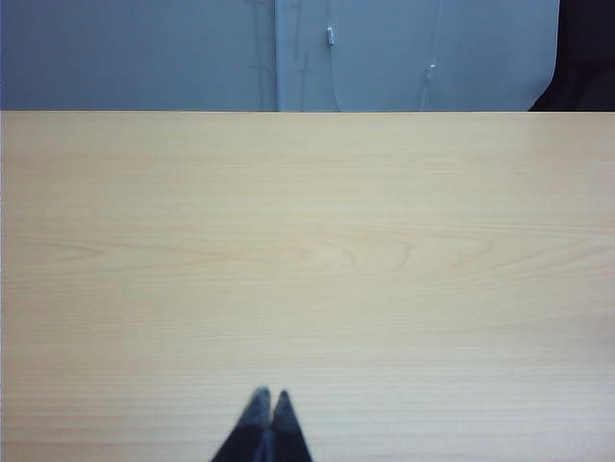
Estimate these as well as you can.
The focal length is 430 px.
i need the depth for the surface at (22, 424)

Approx. 0.245 metres

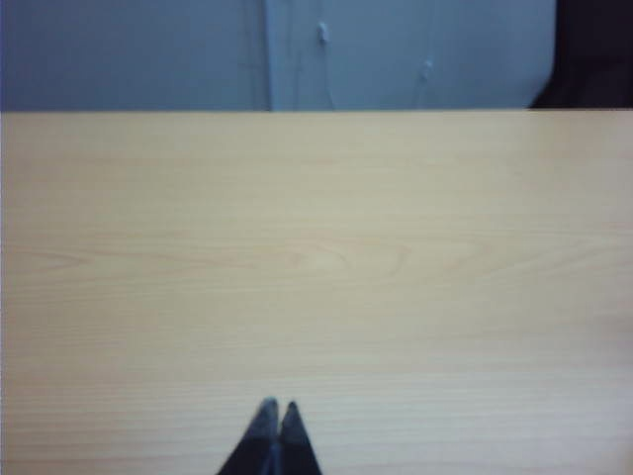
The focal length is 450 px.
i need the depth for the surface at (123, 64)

Approx. 1.395 metres

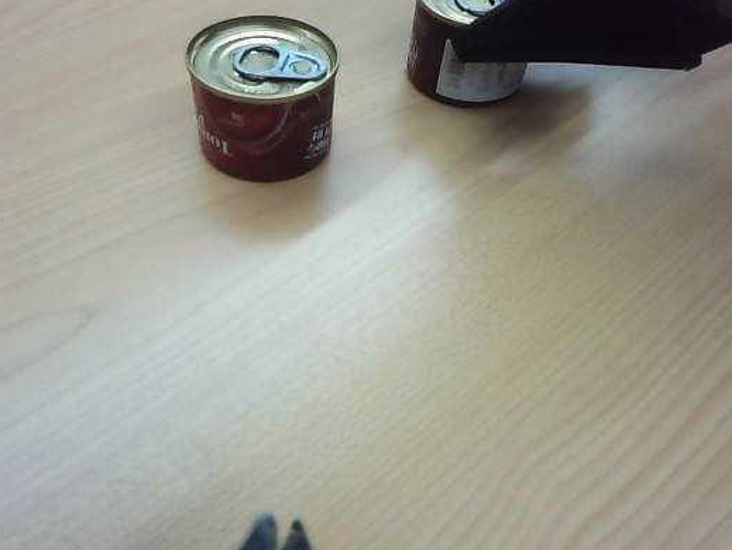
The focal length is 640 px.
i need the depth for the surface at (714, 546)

Approx. 0.170 metres

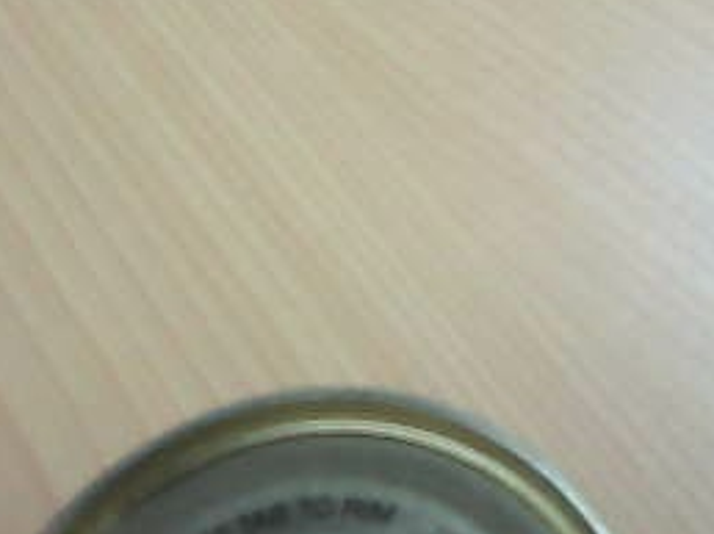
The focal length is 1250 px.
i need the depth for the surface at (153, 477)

Approx. 0.105 metres

